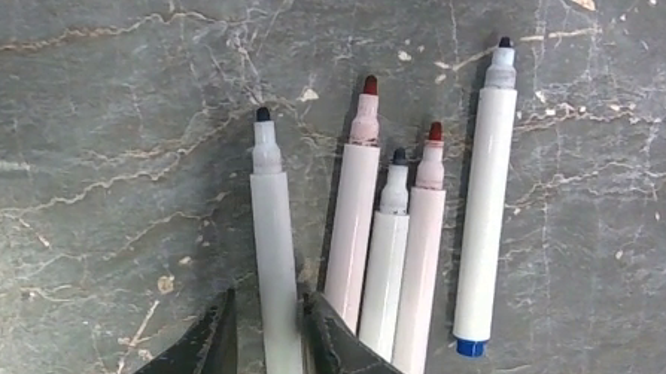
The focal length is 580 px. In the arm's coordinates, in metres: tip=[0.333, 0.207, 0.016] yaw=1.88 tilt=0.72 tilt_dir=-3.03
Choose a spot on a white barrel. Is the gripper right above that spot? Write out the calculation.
White barrel: at (268, 188)
Spot straight below the gripper: (269, 311)
Offset right in the picture ≈ -0.001 m
Offset up in the picture ≈ 0.032 m
Picture right, in the arm's axes = (cos(yaw), sin(yaw)) = (cos(1.88), sin(1.88)) = (-0.304, 0.953)
Picture up, in the arm's axes = (-sin(yaw), cos(yaw)) = (-0.953, -0.304)
Move = offset right × picture right + offset up × picture up = -0.001 × (-0.304, 0.953) + 0.032 × (-0.953, -0.304) = (-0.030, -0.011) m
Target = tip + move = (0.333, 0.207) + (-0.030, -0.011) = (0.303, 0.196) m
Distance to move = √((-0.030)² + (-0.011)²) = 0.032 m
Lined up (within 0.02 m)? 0.032 ≥ 0.02, so no
